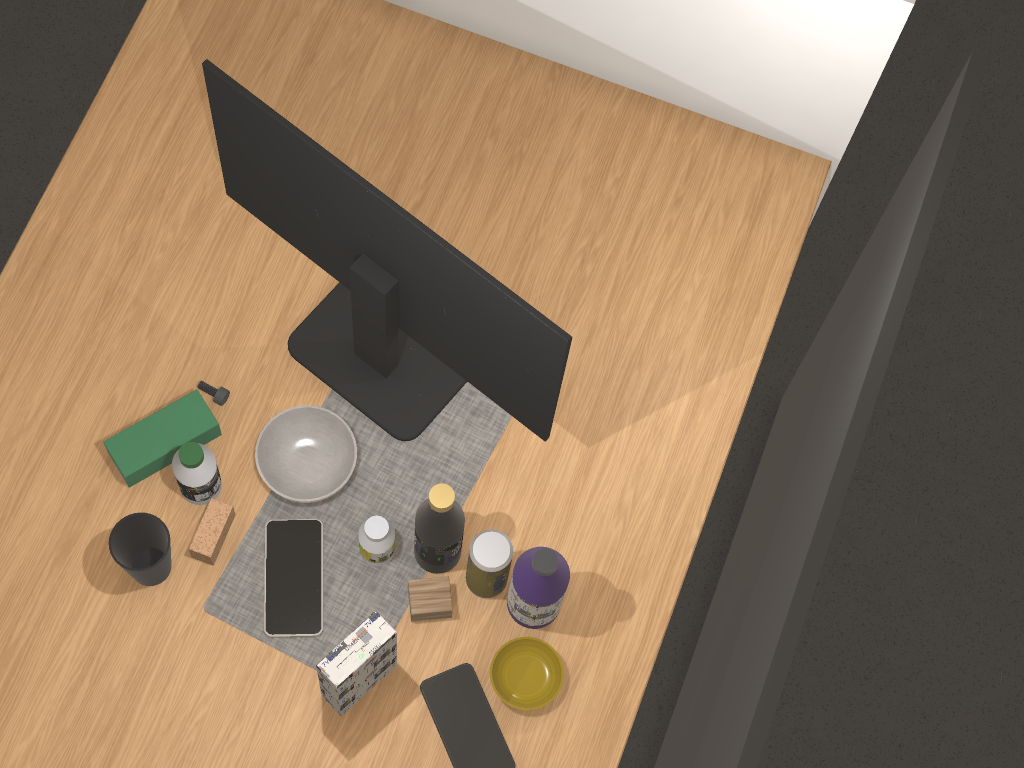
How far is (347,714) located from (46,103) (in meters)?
1.730

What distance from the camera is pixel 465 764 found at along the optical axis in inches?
88.88

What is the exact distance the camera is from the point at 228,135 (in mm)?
2202

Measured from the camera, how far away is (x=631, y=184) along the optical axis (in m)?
2.566

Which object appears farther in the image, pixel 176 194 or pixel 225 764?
pixel 176 194

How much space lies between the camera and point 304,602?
2317mm

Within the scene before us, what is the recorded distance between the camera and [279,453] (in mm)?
2385

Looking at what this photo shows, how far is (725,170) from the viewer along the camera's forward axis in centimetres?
258.3

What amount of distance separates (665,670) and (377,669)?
1.100 metres

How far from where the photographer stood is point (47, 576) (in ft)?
7.610

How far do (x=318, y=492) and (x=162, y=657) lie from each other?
0.926 feet

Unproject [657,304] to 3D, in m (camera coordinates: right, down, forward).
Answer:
(0.197, -0.107, 2.503)

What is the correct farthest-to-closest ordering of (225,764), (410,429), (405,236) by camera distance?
(410,429)
(225,764)
(405,236)

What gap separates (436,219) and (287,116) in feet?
0.850

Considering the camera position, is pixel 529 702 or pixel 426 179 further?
pixel 426 179

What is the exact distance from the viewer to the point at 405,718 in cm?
228.2

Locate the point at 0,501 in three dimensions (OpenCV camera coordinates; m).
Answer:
(-0.649, 0.149, 2.351)

